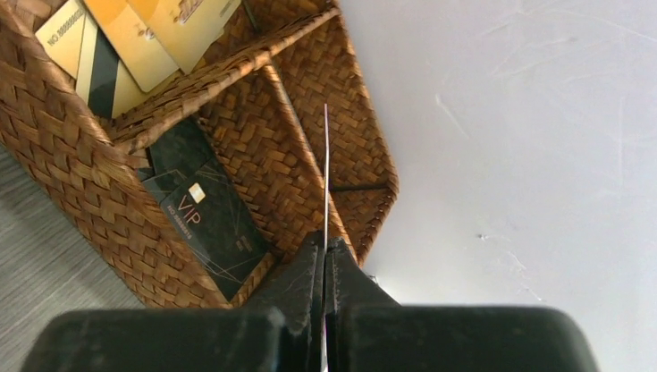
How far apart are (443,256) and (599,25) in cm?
23.0

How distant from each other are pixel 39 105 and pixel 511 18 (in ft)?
0.821

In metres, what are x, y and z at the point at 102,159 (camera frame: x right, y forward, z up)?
(-0.080, 0.138, 0.009)

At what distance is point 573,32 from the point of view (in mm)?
229

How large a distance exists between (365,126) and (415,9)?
9.0 cm

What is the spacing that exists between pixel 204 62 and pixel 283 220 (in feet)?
0.394

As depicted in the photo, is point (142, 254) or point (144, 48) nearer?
point (142, 254)

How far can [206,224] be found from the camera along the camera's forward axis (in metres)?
0.256

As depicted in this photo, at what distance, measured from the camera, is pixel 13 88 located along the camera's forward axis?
13.7 cm

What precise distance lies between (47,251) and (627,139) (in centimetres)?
34.1

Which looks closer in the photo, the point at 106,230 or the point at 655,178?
the point at 106,230

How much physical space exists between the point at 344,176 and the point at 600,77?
0.197m

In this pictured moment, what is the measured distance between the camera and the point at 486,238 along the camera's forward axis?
1.126 ft

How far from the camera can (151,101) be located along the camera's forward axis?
21.5 centimetres

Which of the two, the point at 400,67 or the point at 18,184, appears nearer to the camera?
the point at 18,184

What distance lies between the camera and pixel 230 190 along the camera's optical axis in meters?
0.273

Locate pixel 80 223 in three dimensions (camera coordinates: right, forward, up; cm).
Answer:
(-11.7, 18.1, -1.7)

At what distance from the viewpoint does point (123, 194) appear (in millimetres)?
146

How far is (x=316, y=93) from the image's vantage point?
31.0cm

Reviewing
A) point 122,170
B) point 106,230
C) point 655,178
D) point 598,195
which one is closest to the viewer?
point 122,170

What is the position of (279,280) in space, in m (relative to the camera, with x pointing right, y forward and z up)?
(-0.012, 0.097, -0.024)

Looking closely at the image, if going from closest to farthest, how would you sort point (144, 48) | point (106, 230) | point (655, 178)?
point (106, 230)
point (144, 48)
point (655, 178)

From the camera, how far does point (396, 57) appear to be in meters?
0.288
